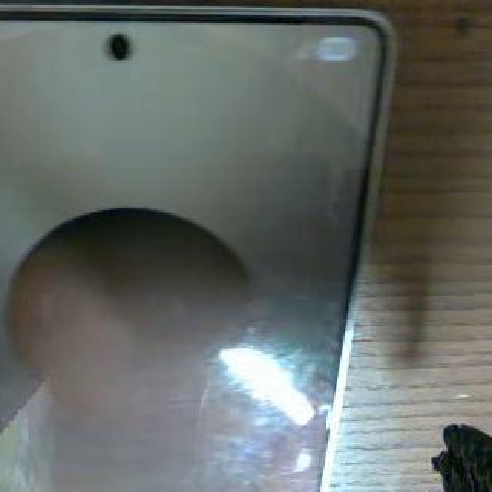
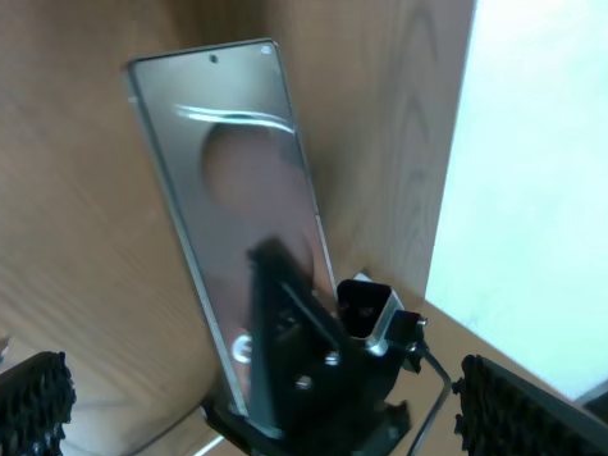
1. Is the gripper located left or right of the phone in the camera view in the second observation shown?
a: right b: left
a: right
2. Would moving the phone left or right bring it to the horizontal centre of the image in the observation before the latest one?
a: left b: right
b: right
